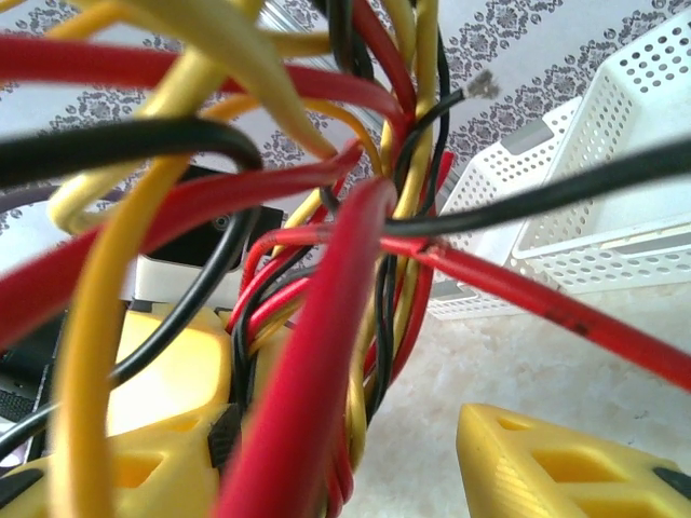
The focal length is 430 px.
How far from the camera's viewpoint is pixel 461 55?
689 mm

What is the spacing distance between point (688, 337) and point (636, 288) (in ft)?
0.238

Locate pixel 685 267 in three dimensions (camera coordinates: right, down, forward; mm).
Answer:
(264, 3, 327)

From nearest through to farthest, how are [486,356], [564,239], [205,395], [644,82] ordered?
[205,395]
[564,239]
[486,356]
[644,82]

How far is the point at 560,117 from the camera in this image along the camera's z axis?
56.4 centimetres

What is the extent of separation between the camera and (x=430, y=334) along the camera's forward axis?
621 millimetres

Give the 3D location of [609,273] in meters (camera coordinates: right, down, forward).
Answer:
(0.236, 0.009, 0.378)

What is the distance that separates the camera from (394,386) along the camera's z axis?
23.80 inches

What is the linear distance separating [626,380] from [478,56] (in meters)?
0.544

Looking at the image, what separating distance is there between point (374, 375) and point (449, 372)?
0.461 m

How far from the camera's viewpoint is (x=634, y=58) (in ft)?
1.691

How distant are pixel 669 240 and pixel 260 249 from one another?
33.2cm

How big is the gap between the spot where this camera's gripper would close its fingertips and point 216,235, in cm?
11.3

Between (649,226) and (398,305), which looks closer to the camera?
(398,305)

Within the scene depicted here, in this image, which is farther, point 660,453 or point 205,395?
point 660,453

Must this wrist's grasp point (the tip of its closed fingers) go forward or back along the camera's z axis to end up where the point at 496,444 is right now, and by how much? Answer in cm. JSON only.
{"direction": "back", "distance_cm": 2.2}

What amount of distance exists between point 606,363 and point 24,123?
83.8 cm

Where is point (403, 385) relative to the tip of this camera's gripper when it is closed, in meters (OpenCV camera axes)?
(0.079, 0.133, 0.493)

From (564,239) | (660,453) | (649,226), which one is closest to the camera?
(660,453)

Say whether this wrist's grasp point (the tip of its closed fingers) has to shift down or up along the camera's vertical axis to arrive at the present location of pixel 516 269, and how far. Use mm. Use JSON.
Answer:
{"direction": "up", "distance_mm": 30}

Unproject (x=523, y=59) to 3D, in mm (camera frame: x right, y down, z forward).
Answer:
(269, -309, 638)

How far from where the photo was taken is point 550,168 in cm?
47.1

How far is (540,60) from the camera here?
2.045 feet

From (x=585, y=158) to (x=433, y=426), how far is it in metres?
0.358

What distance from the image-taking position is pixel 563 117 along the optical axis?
56.1 cm

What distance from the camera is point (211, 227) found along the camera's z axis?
0.588 ft

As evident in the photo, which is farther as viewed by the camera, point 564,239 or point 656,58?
point 656,58
